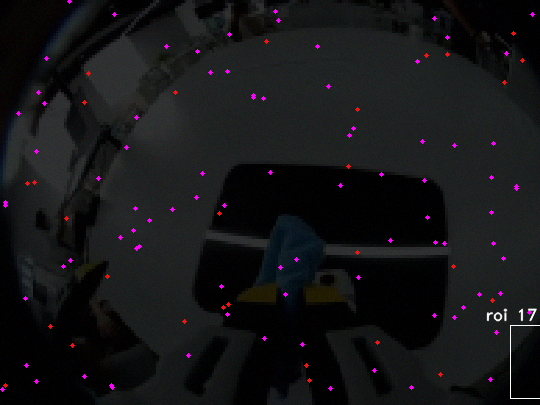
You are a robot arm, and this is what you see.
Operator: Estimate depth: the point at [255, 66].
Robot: 35.5 cm
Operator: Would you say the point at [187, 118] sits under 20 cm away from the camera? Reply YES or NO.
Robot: NO
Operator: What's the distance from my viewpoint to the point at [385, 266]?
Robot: 11.7 cm
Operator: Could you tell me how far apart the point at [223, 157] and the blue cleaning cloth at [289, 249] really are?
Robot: 15.8 cm
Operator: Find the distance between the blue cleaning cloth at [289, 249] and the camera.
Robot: 11.3 cm
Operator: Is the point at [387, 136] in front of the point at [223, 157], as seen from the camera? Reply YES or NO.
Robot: YES
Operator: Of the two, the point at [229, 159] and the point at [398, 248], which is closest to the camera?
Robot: The point at [398, 248]
